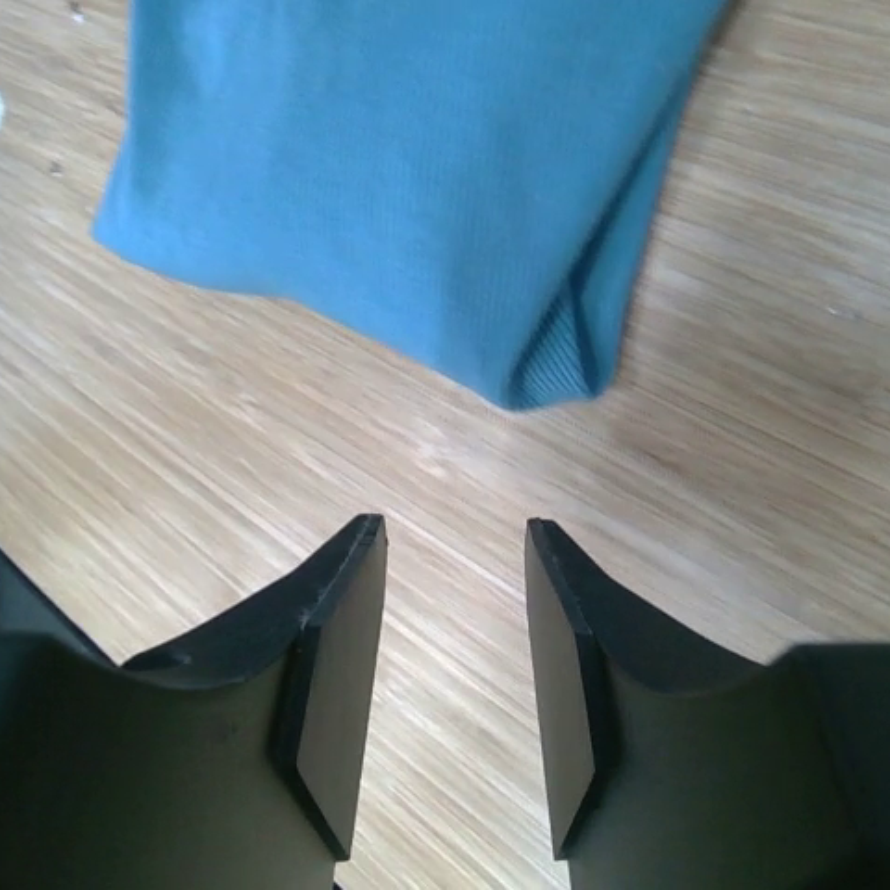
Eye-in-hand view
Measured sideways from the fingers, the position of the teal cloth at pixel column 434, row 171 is 0.4 cm left.
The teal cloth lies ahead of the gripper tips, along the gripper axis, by 5.5 cm.
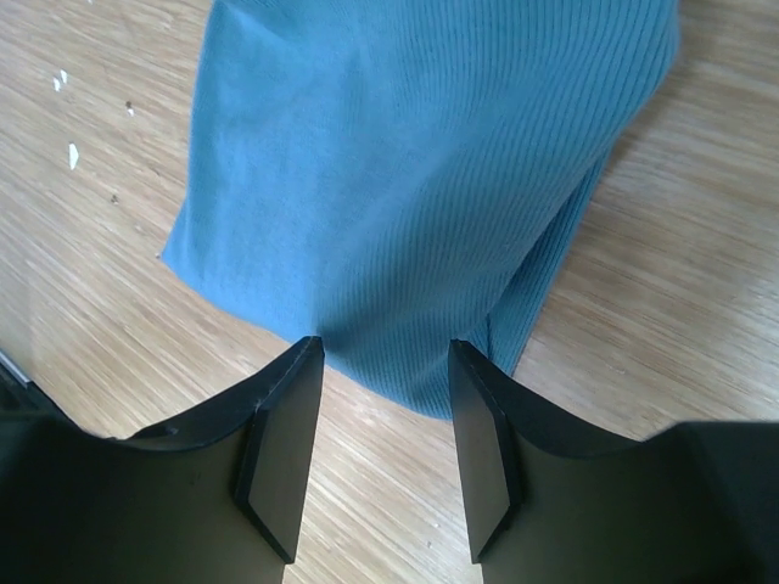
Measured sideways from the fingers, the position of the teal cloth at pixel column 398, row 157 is 0.5 cm right.
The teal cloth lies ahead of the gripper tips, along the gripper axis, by 4.6 cm.
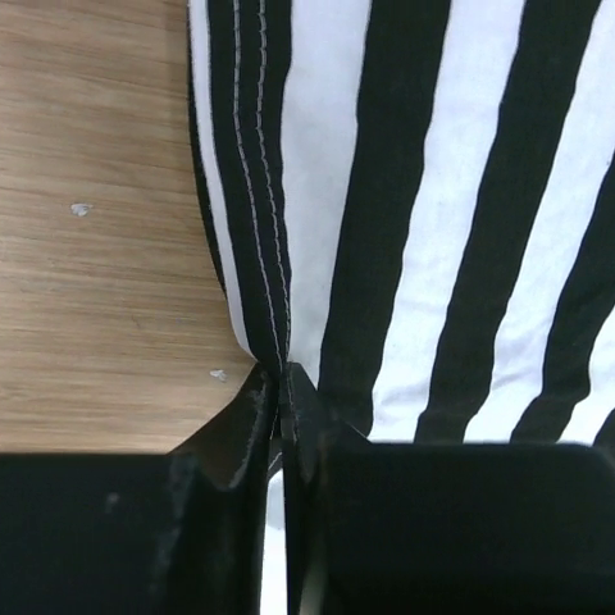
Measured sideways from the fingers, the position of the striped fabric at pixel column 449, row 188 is 4.6 cm right.
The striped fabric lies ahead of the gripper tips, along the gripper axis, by 2.9 cm.
